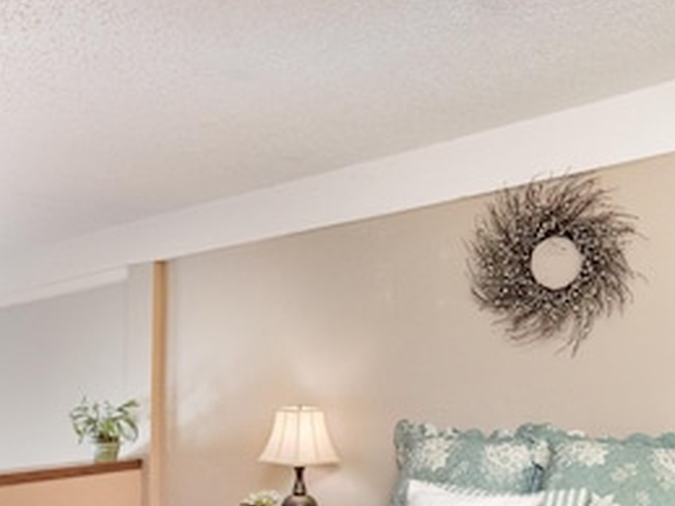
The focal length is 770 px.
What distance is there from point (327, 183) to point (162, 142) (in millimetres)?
844

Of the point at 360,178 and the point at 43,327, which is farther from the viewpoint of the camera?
the point at 43,327

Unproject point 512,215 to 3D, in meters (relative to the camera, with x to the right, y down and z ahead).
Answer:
(0.69, -0.14, 3.15)

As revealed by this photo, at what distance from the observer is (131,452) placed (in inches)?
176

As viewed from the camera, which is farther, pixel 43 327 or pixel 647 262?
pixel 43 327

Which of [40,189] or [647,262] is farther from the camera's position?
[40,189]

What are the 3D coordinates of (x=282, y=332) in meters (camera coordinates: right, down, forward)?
(-0.28, 0.41, 3.90)

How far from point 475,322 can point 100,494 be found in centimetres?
236

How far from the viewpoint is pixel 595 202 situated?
9.67 feet

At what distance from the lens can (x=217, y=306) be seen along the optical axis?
4.24 metres

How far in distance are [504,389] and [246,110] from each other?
58.6 inches

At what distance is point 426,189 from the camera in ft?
11.4

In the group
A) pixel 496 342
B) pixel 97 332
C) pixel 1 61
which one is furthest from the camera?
pixel 97 332

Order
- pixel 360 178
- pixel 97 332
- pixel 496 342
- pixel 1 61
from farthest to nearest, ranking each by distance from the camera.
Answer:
pixel 97 332 > pixel 360 178 > pixel 496 342 > pixel 1 61

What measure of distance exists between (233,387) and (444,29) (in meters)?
2.31

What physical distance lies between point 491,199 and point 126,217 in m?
2.38

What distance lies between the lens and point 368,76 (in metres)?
2.78

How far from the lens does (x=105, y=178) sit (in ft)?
12.8

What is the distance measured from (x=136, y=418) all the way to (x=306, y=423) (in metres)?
1.50

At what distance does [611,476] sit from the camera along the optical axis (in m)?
2.43

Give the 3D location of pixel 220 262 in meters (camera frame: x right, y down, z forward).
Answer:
(-0.65, 0.07, 4.28)

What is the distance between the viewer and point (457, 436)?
2.86m

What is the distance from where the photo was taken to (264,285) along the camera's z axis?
158 inches
